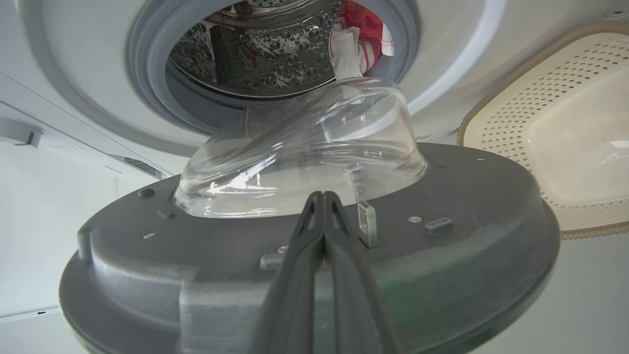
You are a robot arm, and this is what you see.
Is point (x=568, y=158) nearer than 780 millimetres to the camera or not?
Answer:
yes
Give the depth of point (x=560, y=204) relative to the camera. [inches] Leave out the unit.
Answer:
15.4
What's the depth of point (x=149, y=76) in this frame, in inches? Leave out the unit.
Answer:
7.6
